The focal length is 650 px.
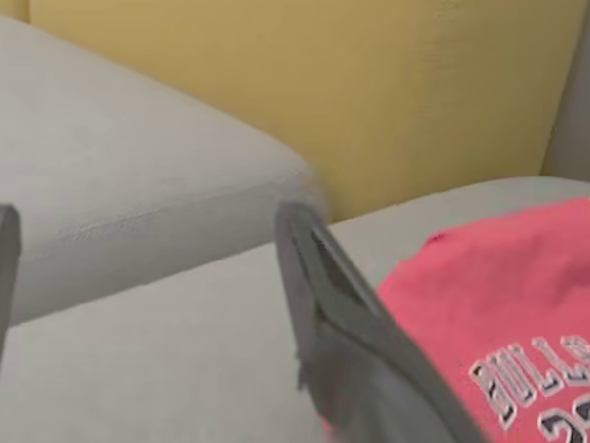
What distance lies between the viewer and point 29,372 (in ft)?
1.074

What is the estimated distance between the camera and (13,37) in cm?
110.0

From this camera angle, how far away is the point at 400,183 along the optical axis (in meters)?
0.787

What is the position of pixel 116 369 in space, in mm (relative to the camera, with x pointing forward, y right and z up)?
(337, -94, -79)

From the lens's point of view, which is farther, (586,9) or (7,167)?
(586,9)

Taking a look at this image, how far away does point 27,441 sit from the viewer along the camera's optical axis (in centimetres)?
28.3

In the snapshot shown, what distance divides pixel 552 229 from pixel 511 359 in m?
0.073

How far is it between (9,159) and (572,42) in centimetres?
69.1

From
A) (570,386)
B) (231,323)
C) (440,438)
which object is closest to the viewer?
(440,438)

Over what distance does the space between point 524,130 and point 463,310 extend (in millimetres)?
622

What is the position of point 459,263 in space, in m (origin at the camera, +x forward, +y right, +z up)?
(0.319, 0.073, -0.019)

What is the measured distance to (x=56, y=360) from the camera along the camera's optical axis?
13.32 inches

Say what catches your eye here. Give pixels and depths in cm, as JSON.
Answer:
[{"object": "garment", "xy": [565, 382], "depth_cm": 29.8}]

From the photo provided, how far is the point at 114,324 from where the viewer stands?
378 millimetres

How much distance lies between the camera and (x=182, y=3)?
0.981 meters

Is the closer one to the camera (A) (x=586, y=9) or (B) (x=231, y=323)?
(B) (x=231, y=323)

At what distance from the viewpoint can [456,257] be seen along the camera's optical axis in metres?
0.320

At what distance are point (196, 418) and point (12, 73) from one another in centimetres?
72.0
